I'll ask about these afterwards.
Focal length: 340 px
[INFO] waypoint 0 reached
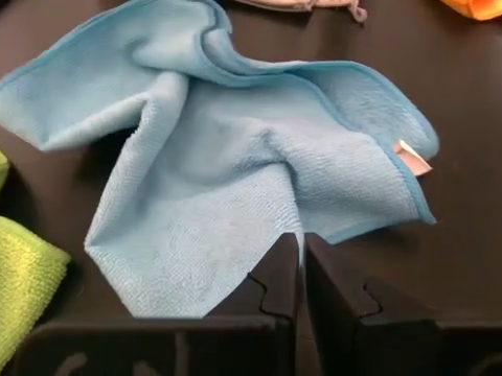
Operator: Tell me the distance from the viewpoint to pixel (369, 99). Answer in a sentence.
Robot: The range from the camera to pixel (369, 99) is 19 cm.
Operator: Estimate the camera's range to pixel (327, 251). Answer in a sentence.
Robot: The estimated depth of pixel (327, 251) from the camera is 9 cm.
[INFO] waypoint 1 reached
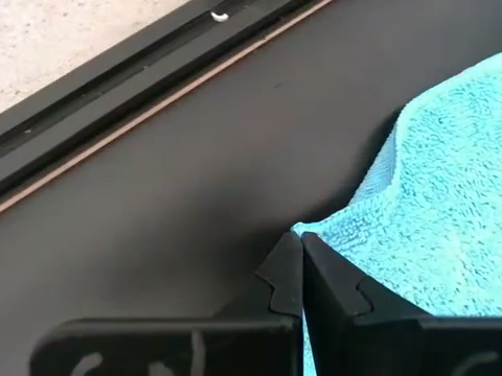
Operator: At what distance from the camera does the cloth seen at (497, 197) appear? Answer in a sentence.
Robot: The cloth seen at (497, 197) lies at roughly 14 cm from the camera.
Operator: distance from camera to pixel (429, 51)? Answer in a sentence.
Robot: In this image, the depth of pixel (429, 51) is roughly 15 cm.
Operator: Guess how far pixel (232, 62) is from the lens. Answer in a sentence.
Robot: The depth of pixel (232, 62) is 15 cm.
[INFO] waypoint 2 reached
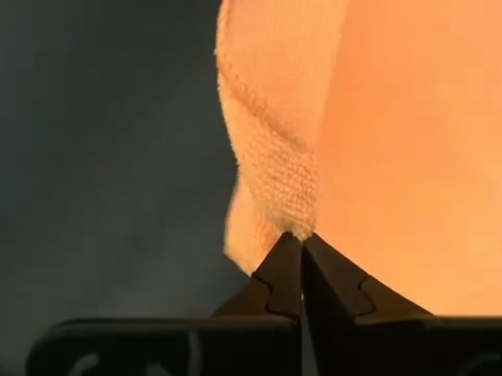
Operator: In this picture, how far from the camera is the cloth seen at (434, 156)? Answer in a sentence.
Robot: The distance between the lens and the cloth seen at (434, 156) is 16 cm.
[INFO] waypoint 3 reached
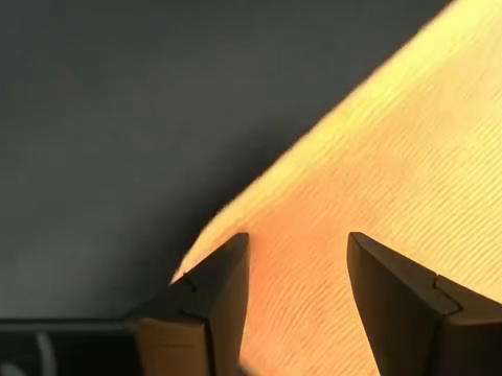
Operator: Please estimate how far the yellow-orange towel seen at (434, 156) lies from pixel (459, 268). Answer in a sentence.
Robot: The Euclidean distance from the yellow-orange towel seen at (434, 156) to pixel (459, 268) measures 4 cm.
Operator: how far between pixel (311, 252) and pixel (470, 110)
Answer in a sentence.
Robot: Between pixel (311, 252) and pixel (470, 110), the distance is 8 cm.
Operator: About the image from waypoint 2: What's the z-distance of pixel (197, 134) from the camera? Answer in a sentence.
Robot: The depth of pixel (197, 134) is 19 cm.
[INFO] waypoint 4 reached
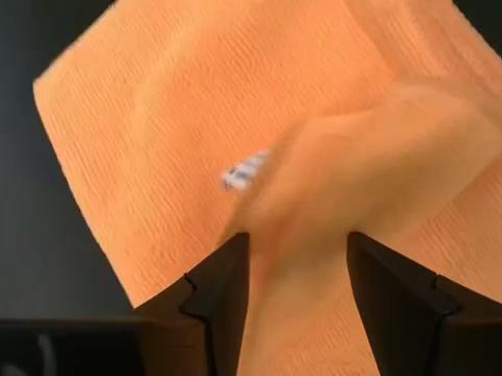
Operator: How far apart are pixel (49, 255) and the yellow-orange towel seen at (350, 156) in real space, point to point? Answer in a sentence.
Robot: As the crow flies, pixel (49, 255) to the yellow-orange towel seen at (350, 156) is 17 cm.
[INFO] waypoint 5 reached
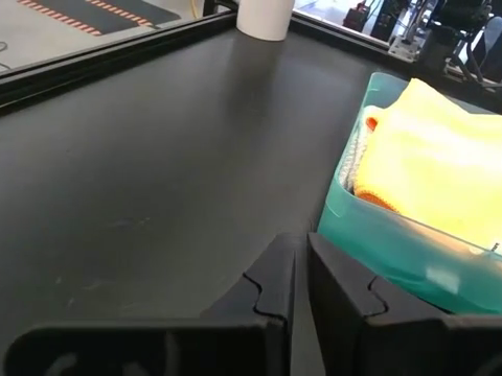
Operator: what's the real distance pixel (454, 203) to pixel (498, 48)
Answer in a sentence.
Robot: A string stretched from pixel (454, 203) to pixel (498, 48) would measure 114 cm.
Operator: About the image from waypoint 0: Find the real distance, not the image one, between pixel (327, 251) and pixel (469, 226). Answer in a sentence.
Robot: Measured in 3D, the distance from pixel (327, 251) to pixel (469, 226) is 12 cm.
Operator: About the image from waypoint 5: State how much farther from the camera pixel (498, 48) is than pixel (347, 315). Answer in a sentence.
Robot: Relative to pixel (347, 315), pixel (498, 48) is further back by 98 cm.
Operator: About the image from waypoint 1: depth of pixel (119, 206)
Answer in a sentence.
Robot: Pixel (119, 206) is at a depth of 14 cm.
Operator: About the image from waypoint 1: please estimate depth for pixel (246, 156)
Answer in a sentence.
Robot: Measured from the camera, pixel (246, 156) is 15 cm away.
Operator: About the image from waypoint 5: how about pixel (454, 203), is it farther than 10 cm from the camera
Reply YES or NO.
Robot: YES.
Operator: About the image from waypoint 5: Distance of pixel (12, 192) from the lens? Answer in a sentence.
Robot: The estimated depth of pixel (12, 192) from the camera is 25 cm.
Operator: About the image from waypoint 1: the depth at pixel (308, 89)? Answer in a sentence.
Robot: From the lens, pixel (308, 89) is about 15 cm away.
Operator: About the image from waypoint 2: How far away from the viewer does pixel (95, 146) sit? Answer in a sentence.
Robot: Pixel (95, 146) lies at roughly 20 cm from the camera.
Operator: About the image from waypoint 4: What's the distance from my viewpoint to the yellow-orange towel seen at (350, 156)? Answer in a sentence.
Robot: The yellow-orange towel seen at (350, 156) sits 12 cm from the camera.
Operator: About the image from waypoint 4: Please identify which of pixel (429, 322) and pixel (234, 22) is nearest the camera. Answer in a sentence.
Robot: Of pixel (429, 322) and pixel (234, 22), nearest the camera position is pixel (429, 322).
